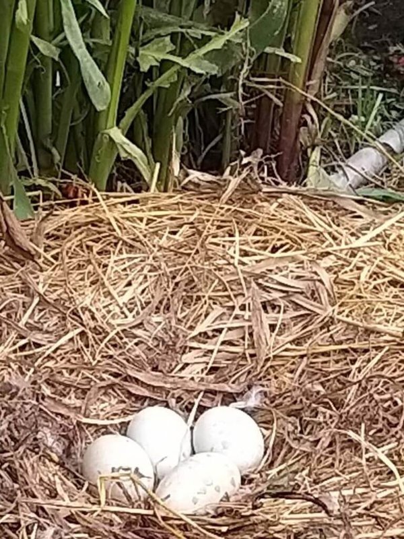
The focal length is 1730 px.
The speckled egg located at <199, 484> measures 0.04 metres across.
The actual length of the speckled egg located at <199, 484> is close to 0.07 metres.
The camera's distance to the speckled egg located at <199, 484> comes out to 1.35 metres.
